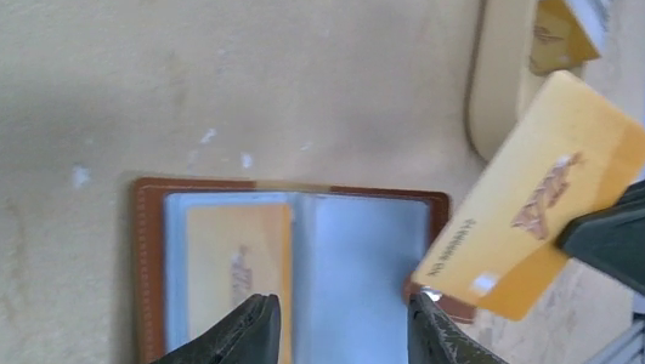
point <622, 95> minus point <270, 164> depth: 34.2 cm
range point <62, 3> to point <73, 322>: 11.2 cm
farther from camera (point <248, 27> vs point <532, 198>): point <248, 27>
